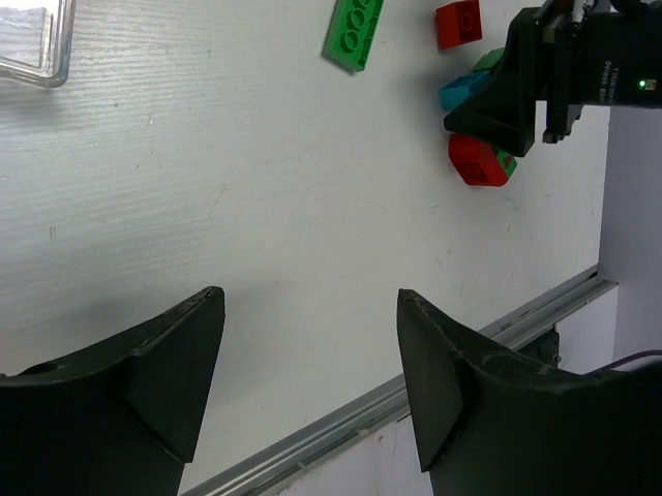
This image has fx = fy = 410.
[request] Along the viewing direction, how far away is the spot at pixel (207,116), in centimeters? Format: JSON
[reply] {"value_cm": 25.3}
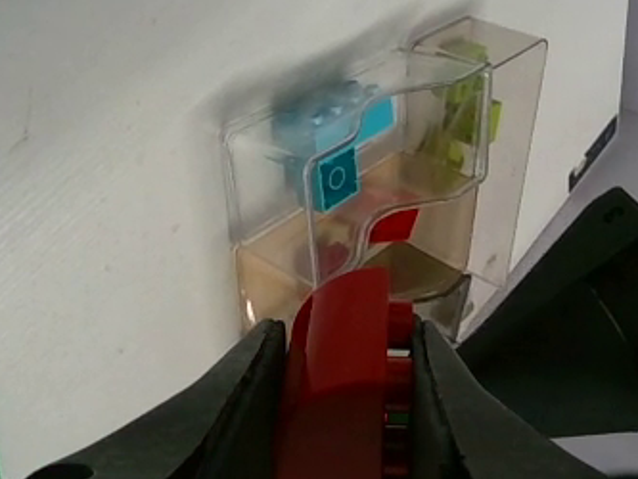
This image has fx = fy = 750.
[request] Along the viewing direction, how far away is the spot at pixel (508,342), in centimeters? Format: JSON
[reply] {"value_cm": 17.8}
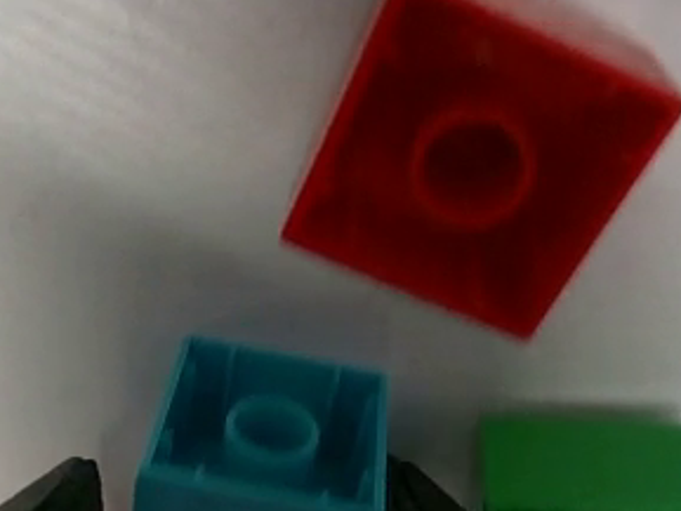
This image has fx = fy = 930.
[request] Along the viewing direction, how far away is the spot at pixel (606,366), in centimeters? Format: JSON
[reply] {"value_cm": 13.7}
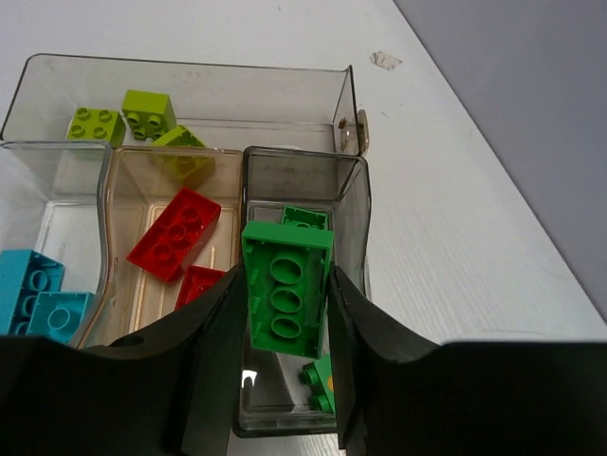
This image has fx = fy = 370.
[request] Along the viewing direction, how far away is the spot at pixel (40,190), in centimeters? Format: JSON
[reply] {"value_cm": 26.7}
